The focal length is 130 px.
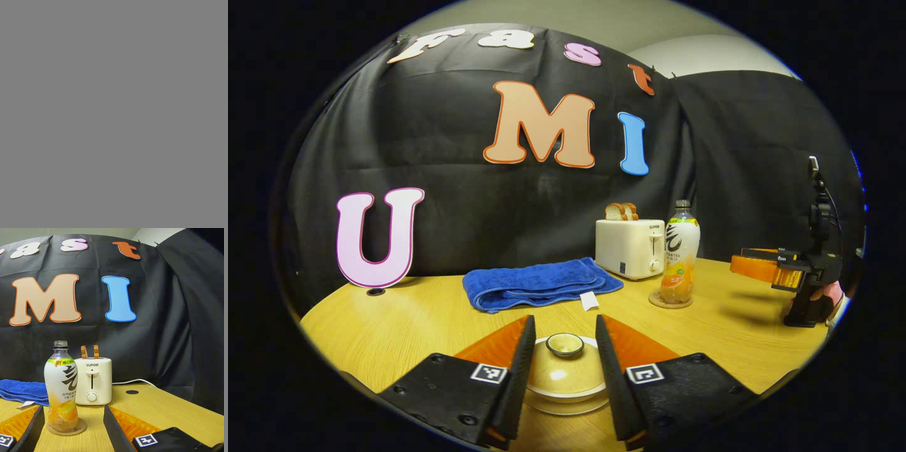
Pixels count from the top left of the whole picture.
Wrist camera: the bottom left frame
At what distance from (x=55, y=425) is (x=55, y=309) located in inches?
23.87

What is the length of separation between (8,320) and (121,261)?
925mm

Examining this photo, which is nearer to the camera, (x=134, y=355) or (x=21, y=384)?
(x=21, y=384)

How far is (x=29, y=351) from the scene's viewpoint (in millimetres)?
590

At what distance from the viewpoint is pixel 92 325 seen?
69.8 centimetres

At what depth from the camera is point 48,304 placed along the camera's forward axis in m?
0.600

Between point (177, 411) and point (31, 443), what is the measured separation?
0.393m

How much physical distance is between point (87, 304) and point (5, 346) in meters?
0.554

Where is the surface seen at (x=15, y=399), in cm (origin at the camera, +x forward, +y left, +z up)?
(30.5, 32.4, -23.4)

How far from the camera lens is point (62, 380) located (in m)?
0.195

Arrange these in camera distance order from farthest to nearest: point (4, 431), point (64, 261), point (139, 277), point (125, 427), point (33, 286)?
point (139, 277)
point (64, 261)
point (33, 286)
point (125, 427)
point (4, 431)

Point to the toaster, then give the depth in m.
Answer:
(94, 380), 0.367 m

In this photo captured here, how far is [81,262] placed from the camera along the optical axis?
70.7 centimetres

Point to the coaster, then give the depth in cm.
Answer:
[66,429], 19.0 cm

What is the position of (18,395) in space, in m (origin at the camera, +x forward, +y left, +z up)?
(0.331, 0.324, -0.225)

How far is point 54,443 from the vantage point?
0.489ft

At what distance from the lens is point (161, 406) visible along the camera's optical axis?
13.95 inches

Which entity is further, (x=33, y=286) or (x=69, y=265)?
(x=69, y=265)

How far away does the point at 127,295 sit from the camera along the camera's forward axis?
80.6cm
